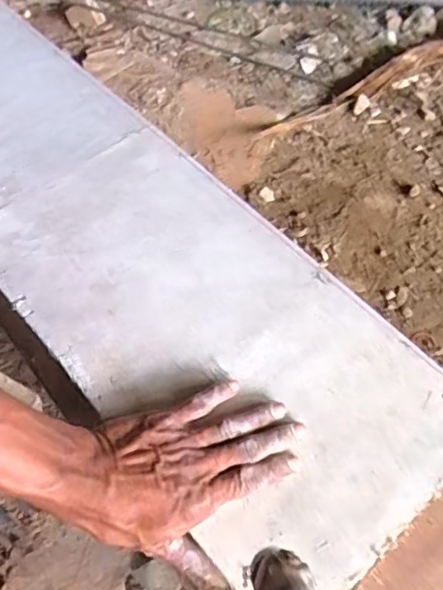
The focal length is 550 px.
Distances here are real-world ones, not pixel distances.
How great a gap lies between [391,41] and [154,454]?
2.985ft

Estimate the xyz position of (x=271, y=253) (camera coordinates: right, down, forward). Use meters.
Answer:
(0.049, -0.042, 0.537)

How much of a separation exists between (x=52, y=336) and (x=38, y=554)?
216mm

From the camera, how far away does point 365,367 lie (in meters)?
0.476

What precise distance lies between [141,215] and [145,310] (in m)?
0.111

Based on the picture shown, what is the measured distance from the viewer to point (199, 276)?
0.525 m

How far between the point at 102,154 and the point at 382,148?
17.91 inches

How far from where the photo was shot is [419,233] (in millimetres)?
753

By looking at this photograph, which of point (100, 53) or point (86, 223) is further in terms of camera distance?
point (100, 53)

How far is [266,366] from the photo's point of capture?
1.576 feet

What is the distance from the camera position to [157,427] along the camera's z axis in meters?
0.428

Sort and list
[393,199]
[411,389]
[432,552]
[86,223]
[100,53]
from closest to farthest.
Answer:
[432,552]
[411,389]
[86,223]
[393,199]
[100,53]

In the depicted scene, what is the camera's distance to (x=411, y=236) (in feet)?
2.465

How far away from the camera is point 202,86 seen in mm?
923

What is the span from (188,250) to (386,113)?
522 millimetres

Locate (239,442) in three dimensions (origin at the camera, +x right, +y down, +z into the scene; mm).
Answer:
(14, 112, 430)

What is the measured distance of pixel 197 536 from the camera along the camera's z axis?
414 millimetres

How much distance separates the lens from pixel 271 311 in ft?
1.665

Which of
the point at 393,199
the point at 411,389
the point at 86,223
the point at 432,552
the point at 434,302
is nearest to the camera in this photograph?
the point at 432,552

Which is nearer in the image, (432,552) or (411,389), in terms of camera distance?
(432,552)

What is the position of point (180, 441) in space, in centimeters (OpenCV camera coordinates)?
(-3.1, 11.1, 42.6)

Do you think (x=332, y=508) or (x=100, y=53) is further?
(x=100, y=53)

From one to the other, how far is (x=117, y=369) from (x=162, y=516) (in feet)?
0.426
